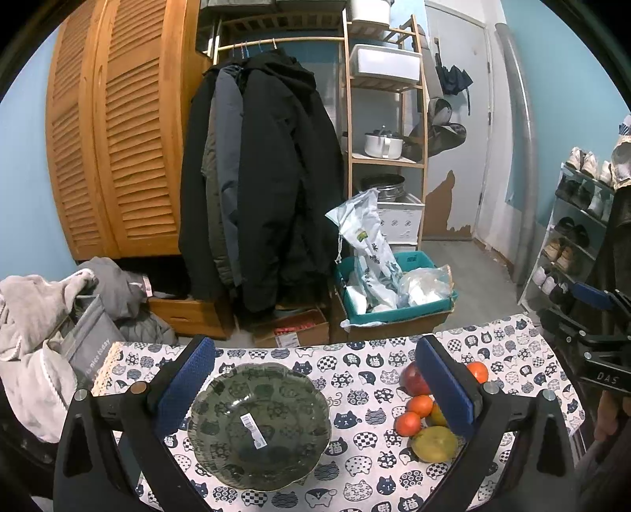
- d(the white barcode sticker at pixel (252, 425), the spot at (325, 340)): 53.6 cm
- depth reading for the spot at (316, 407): 35.9 cm
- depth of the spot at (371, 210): 72.0 cm
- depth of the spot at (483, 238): 168.4 cm
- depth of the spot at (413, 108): 88.2 cm
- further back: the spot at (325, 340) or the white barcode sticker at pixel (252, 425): the spot at (325, 340)
